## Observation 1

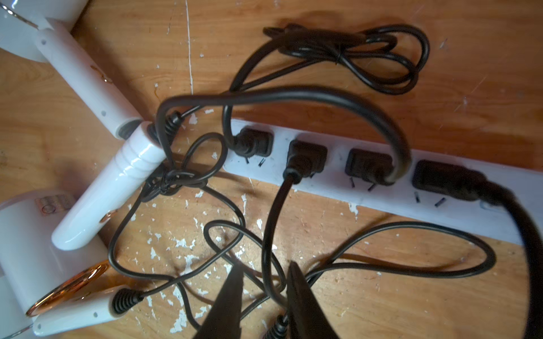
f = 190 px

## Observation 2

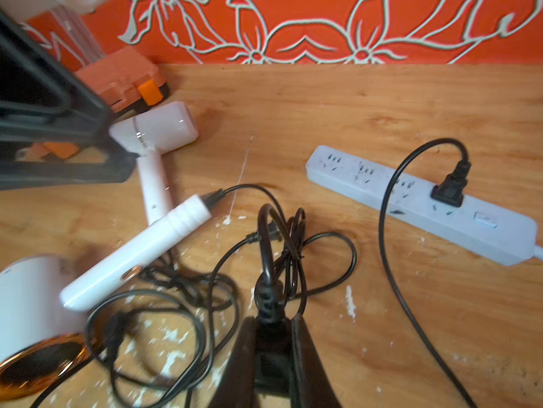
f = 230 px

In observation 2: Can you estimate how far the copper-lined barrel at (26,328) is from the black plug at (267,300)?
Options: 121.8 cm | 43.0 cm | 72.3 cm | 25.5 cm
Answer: 25.5 cm
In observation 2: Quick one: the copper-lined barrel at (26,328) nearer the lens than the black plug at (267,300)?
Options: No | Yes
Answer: No
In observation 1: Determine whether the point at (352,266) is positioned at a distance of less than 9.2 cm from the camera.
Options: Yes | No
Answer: No
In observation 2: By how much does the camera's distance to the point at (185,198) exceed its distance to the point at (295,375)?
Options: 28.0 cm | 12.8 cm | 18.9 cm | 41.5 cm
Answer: 28.0 cm
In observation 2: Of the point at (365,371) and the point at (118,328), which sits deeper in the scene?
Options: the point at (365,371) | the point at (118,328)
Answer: the point at (118,328)
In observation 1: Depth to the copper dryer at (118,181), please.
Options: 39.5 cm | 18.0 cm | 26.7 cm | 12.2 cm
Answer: 18.0 cm
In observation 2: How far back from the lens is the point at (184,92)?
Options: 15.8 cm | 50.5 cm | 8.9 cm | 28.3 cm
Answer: 50.5 cm
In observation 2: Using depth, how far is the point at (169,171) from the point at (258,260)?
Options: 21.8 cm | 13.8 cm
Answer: 21.8 cm
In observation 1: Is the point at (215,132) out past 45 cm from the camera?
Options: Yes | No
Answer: No
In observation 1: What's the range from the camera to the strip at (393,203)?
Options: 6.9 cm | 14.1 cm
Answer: 14.1 cm
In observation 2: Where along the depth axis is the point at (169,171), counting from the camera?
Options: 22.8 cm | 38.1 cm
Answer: 38.1 cm
